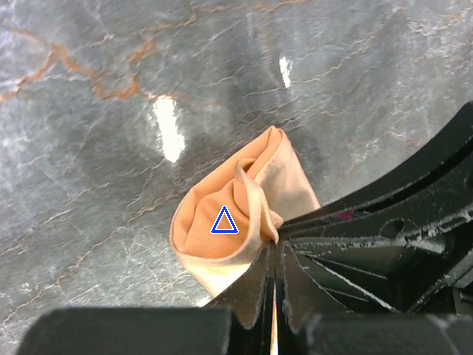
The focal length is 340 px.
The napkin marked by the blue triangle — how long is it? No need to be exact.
Around 7 cm.

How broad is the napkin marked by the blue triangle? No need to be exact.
Around 4 cm.

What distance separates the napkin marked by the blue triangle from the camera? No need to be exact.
Around 15 cm.

